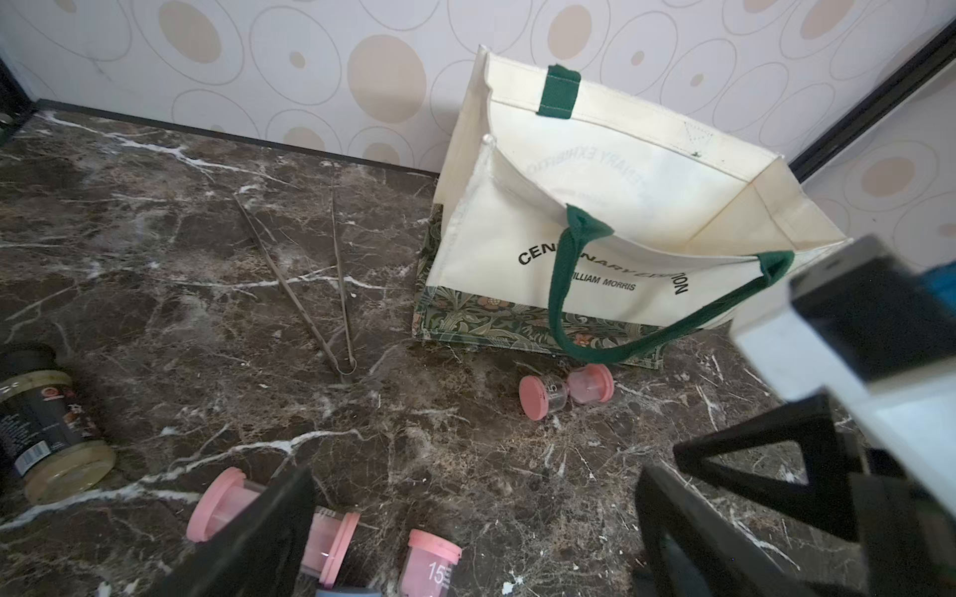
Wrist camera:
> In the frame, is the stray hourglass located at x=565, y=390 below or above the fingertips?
Above.
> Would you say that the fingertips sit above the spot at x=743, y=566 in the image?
Yes.
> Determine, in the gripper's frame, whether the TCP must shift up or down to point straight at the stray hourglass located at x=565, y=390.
Down.
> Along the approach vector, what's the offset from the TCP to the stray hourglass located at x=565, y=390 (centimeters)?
21.3 cm.
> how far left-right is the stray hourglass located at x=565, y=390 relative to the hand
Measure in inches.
Right by 3.8 in.
